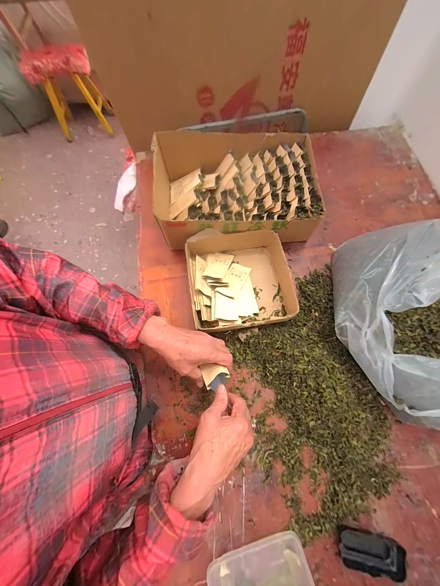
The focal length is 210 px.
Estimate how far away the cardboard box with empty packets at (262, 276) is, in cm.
50.4
